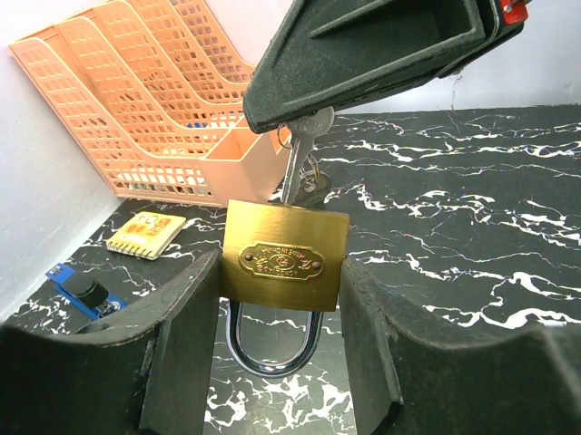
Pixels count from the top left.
In camera coordinates, the brass padlock at (286, 258) has a depth of 13.5 cm.
Measured in 3D, the distance from pixel (62, 97) to the brass padlock at (286, 258) is 54.3 cm.
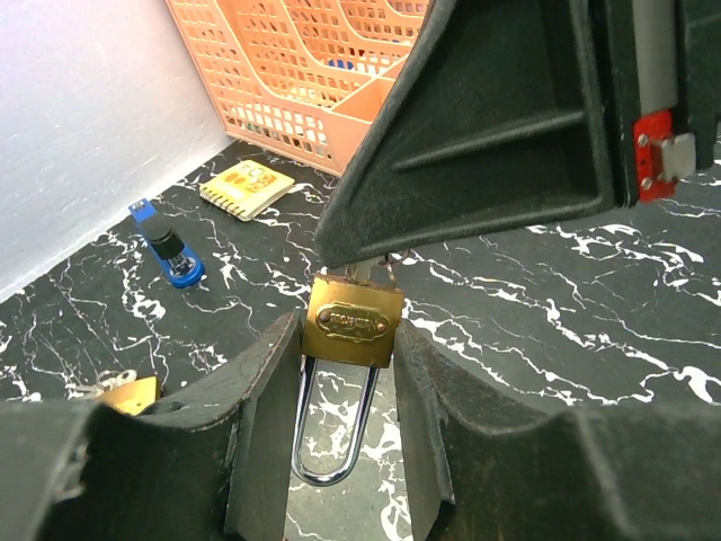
In camera coordinates, the key at (362, 269) has a depth of 14.2 cm.
Measured in 3D, the distance from pixel (193, 28) to the key at (362, 269) is 54.7 cm.
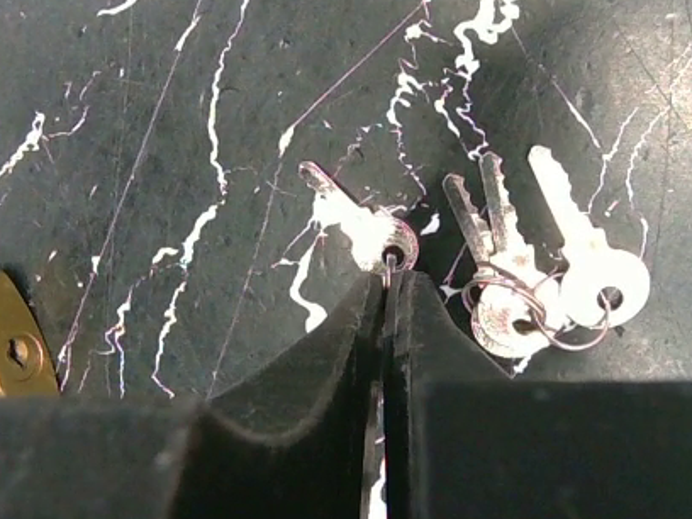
In camera coordinates, the key at (363, 228) has a depth of 15.8 cm.
Measured in 3D, the distance from the key at (363, 228) to pixel (251, 319) is 3.9 cm.
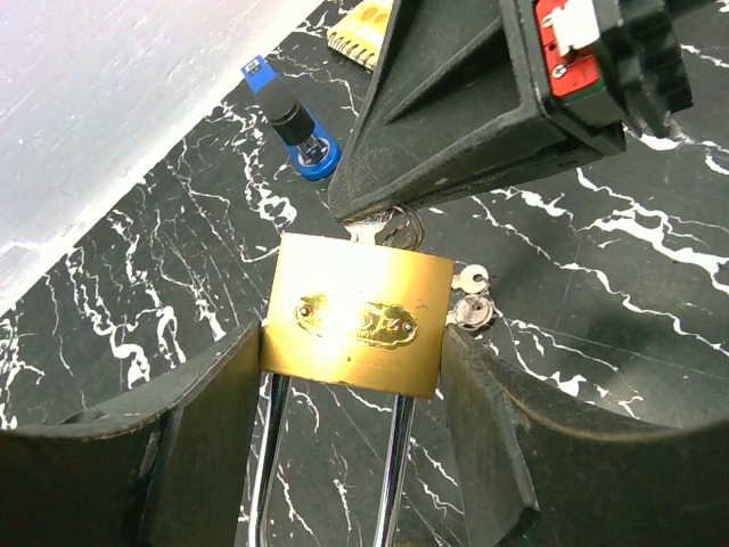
In camera coordinates, the brass padlock at (353, 328) has a depth of 14.0 cm.
Measured in 3D, the distance from pixel (534, 351) to the brass padlock at (353, 328) is 14.1 cm.
